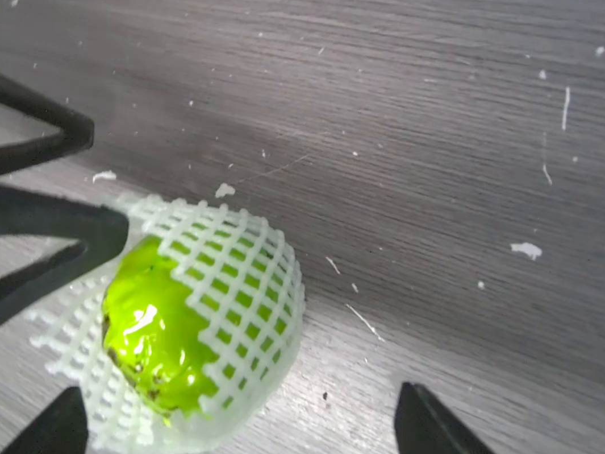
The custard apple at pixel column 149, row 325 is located 40 millimeters from the end effector's fingertips.
